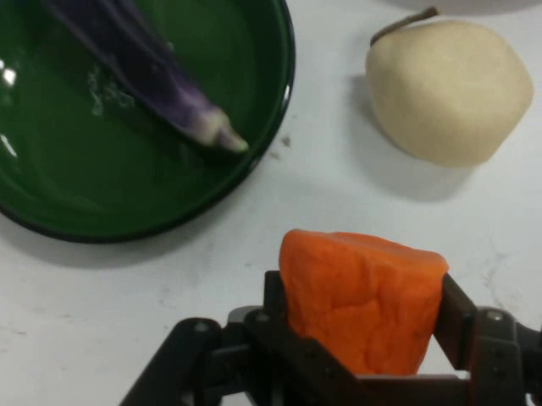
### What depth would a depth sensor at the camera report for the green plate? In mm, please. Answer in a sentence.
The camera depth at the green plate is 333 mm.

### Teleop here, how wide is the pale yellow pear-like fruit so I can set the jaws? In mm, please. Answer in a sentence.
A gripper closing on the pale yellow pear-like fruit needs an opening of about 94 mm.

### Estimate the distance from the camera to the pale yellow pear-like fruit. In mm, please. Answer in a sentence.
The photo places the pale yellow pear-like fruit at a depth of 261 mm.

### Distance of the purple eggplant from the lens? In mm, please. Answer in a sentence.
In this image, the depth of the purple eggplant is roughly 307 mm.

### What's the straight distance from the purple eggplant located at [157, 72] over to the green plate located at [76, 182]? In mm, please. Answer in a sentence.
The distance of the purple eggplant from the green plate is about 90 mm.

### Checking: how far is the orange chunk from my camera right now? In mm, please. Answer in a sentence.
The z-distance from the camera to the orange chunk is 159 mm.

